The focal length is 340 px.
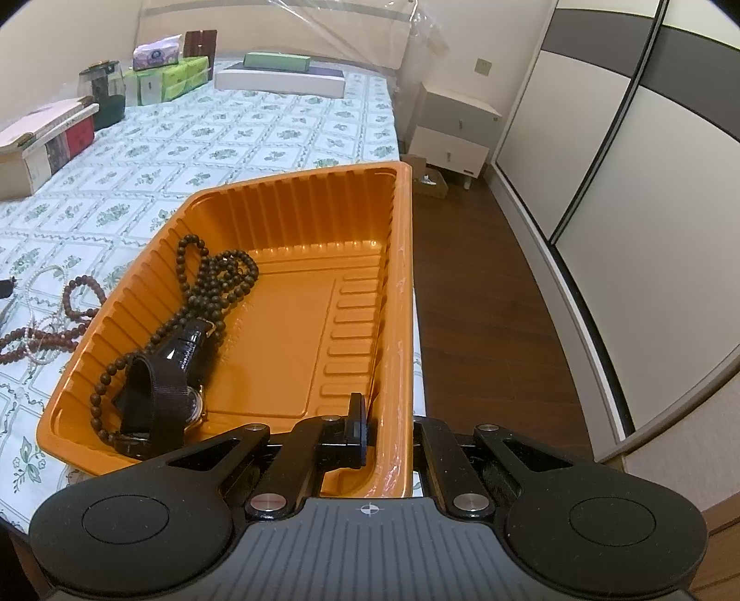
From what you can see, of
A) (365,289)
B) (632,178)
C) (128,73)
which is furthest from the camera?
(632,178)

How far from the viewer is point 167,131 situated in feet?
1.666

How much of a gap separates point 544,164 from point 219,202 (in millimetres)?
1530

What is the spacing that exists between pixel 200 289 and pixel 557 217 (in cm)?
139.3

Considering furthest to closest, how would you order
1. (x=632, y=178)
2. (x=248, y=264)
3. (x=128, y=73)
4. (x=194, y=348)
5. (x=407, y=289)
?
(x=632, y=178)
(x=128, y=73)
(x=248, y=264)
(x=194, y=348)
(x=407, y=289)

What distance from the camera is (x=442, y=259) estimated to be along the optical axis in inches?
50.54

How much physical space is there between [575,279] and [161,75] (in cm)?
145.6

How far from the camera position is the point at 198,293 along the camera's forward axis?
0.834 feet

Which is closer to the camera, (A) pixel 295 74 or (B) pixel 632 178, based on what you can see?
(A) pixel 295 74

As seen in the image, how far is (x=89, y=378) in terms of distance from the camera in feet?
0.529

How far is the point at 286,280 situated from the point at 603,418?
0.992m

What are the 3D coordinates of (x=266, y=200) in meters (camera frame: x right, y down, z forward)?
(-0.092, -0.107, 0.287)

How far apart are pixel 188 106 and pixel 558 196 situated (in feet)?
4.448

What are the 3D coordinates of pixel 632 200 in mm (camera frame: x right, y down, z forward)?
(843, -388, 833)

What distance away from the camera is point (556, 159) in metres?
1.242

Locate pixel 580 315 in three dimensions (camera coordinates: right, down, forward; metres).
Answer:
(0.721, -0.020, 1.041)

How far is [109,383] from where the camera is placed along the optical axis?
17.1cm

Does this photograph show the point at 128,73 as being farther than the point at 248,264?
Yes

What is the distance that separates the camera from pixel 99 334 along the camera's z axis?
0.175 m

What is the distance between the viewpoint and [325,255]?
0.960ft

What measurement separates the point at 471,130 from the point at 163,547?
1.837 meters

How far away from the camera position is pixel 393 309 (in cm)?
13.7
